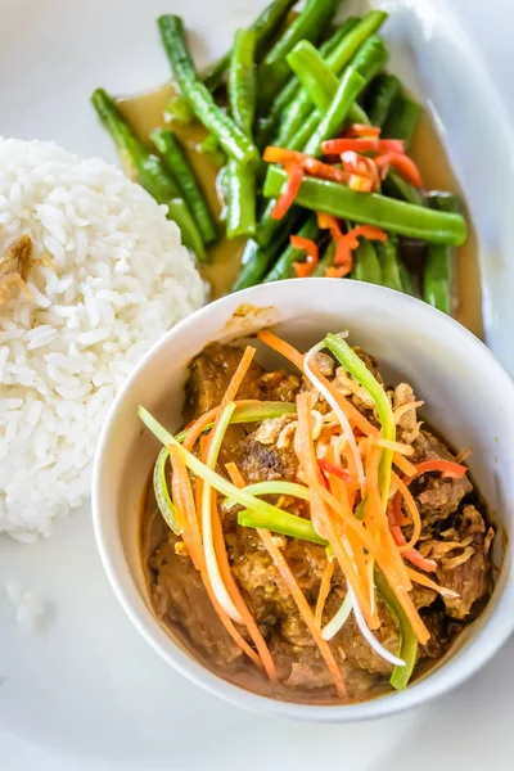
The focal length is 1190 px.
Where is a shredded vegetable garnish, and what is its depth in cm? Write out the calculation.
Position in the image: (328, 504)
Endpoints: (243, 357), (397, 685)
Size in pixels = sqrt((397 - 243)**2 + (685 - 357)**2) = 362 px
Physical size ~ 8.6 cm
Distance = focal length * physical size / size in pixels = 1190 * 8.6 / 362 = 28.3 cm
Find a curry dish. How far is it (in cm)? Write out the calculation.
Position in the image: (306, 540)
Endpoints: (211, 345), (404, 686)
Size in pixels = sqrt((404 - 211)**2 + (686 - 345)**2) = 392 px
Physical size ~ 9.6 cm
Distance = focal length * physical size / size in pixels = 1190 * 9.6 / 392 = 29.1 cm
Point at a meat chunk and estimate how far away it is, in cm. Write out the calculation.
Position in the image: (189, 604)
Endpoints: (156, 550), (226, 663)
Size in pixels = sqrt((226 - 156)**2 + (663 - 550)**2) = 133 px
Physical size ~ 3.4 cm
Distance = focal length * physical size / size in pixels = 1190 * 3.4 / 133 = 30.4 cm
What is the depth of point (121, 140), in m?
0.399
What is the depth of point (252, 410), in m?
0.296
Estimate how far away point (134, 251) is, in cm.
35.9
